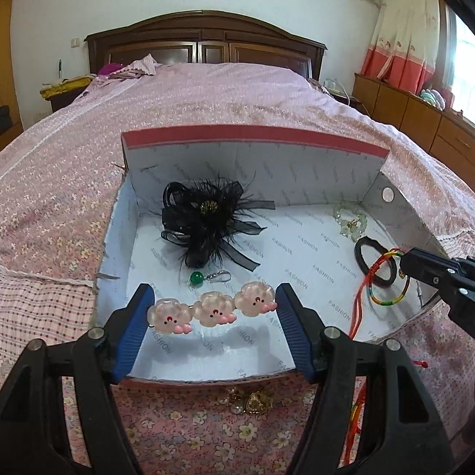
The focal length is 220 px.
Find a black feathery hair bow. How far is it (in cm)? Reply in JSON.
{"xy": [200, 216], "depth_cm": 16.0}
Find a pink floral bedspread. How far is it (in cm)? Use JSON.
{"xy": [26, 251], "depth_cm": 17.1}
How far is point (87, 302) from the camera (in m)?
0.144
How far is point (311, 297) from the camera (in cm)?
15.3
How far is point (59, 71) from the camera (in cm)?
123.1
